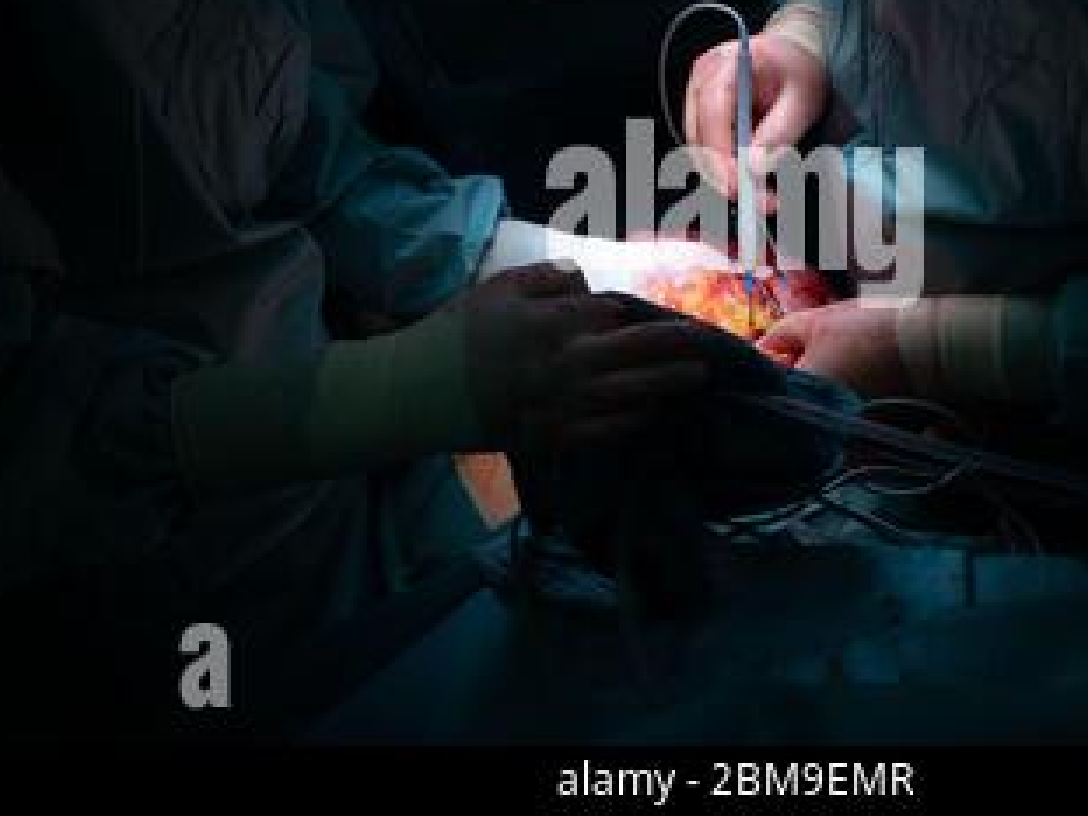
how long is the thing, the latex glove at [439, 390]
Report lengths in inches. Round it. 11 inches
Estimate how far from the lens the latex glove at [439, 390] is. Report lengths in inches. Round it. 35 inches
